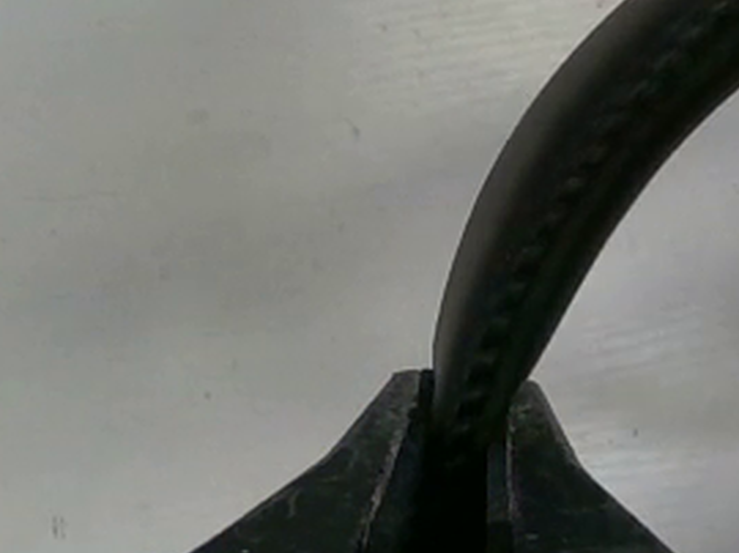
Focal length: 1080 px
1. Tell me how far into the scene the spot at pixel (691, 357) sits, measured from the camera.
That's 11.1 in.
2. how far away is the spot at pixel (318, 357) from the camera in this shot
The camera is 11.6 in from the spot at pixel (318, 357).
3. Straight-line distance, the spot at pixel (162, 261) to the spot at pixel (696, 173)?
That's roughly 5.7 in.
